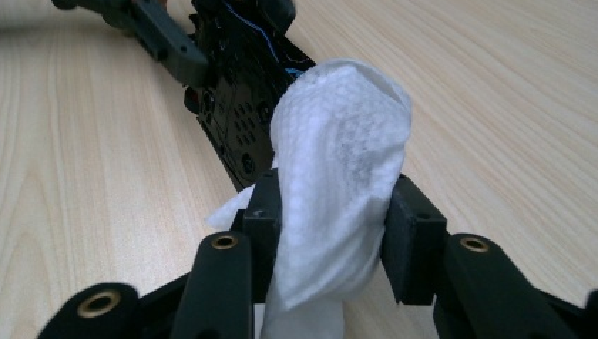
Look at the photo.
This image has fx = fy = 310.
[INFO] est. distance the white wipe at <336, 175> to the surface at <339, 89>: 3 cm.
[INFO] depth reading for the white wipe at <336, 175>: 8 cm.
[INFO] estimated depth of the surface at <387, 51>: 22 cm.
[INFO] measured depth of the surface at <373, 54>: 22 cm.
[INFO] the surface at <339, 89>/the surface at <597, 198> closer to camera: The surface at <339, 89>.
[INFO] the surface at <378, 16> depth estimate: 25 cm.
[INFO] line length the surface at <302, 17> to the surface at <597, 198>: 23 cm.
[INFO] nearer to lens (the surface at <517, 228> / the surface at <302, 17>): The surface at <517, 228>.
